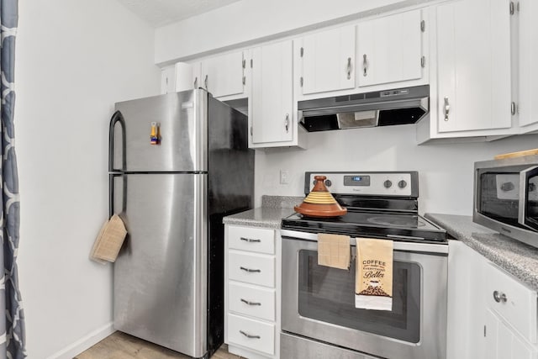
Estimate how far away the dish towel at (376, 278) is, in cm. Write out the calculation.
Edge pixels: (375, 239), (373, 310)
Actual size ≈ 34.9 cm
Size in the image = √((375 - 373)² + (310 - 239)²) = 71 px
Focal length ≈ 240 px
Depth = focal length · actual size / size in the image = 240 · 34.9 / 71 = 118.0 cm
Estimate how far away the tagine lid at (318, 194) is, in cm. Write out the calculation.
Edge pixels: (294, 209), (346, 210)
Actual size ≈ 32.1 cm
Size in the image = √((346 - 294)² + (210 - 209)²) = 52 px
Depth = focal length · actual size / size in the image = 240 · 32.1 / 52 = 148.2 cm
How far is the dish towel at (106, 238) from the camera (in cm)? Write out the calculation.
Edge pixels: (120, 215), (99, 261)
Actual size ≈ 33.9 cm
Size in the image = √((120 - 99)² + (261 - 215)²) = 51 px
Depth = focal length · actual size / size in the image = 240 · 33.9 / 51 = 159.5 cm
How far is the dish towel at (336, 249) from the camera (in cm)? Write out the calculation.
Edge pixels: (334, 234), (334, 268)
Actual size ≈ 17.4 cm
Size in the image = 268 - 234 = 34 px
Depth = focal length · actual size / size in the image = 240 · 17.4 / 34 = 122.8 cm
